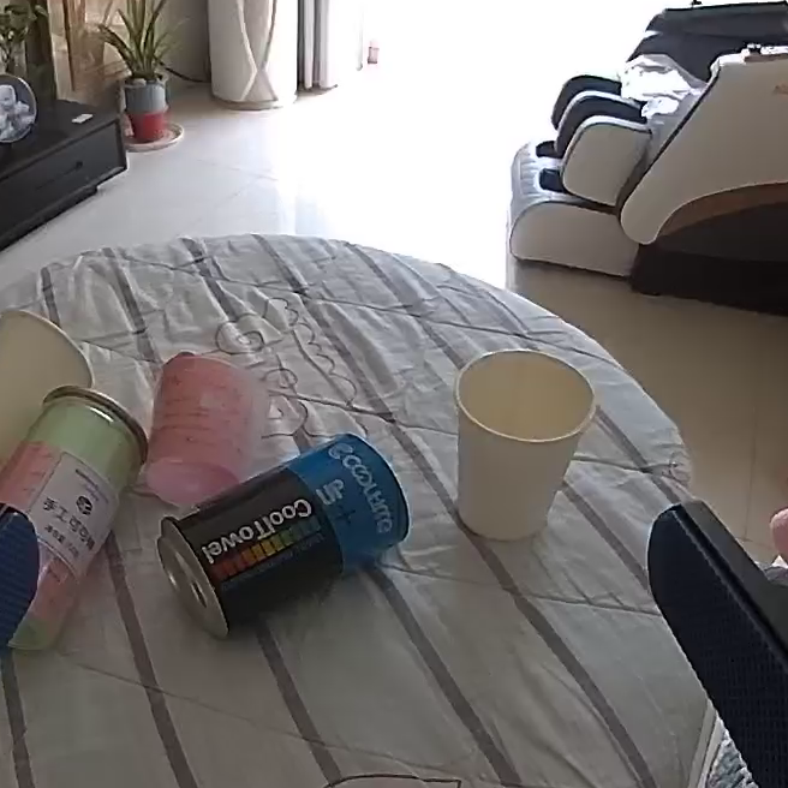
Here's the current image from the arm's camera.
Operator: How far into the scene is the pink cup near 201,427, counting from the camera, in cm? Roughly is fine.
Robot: 38 cm
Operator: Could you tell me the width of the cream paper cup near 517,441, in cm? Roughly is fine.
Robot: 6 cm
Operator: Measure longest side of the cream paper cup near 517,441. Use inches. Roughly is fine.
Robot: 4 in
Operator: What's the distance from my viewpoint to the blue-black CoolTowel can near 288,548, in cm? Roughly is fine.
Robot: 32 cm
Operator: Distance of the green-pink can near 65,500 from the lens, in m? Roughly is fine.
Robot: 0.33 m
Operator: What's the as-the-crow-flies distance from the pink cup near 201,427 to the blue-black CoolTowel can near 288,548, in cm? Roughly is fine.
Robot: 9 cm
